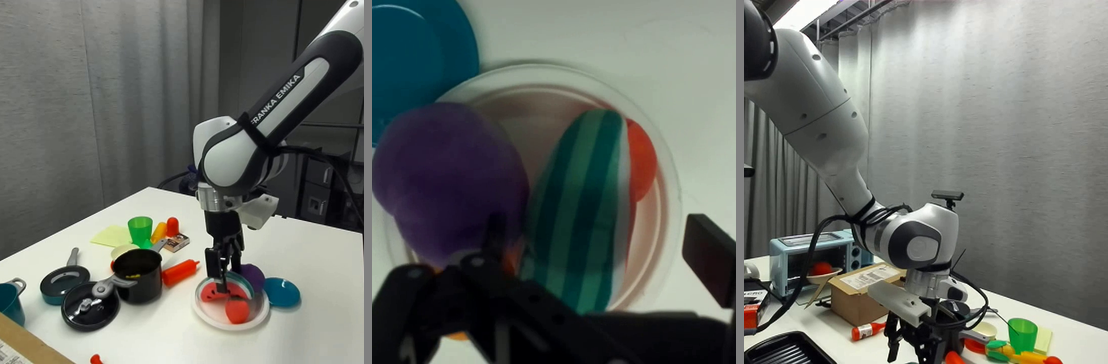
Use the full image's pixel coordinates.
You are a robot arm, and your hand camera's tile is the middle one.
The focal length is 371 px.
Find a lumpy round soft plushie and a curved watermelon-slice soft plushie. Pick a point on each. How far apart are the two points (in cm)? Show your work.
Lumpy round soft plushie: pixel (447, 172), depth: about 15.7 cm
Curved watermelon-slice soft plushie: pixel (578, 213), depth: about 15.5 cm
Gap in the image plane: about 5.8 cm
Depth gap = 15.7 - 15.5 = 0.2 cm
Straight-line distance = sqrt(gap in the image plane^2 + depth gap^2) = sqrt(5.8^2 + 0.2^2) = 5.8 cm
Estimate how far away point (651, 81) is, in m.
0.232
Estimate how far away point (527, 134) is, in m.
0.227
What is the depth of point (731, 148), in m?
0.244
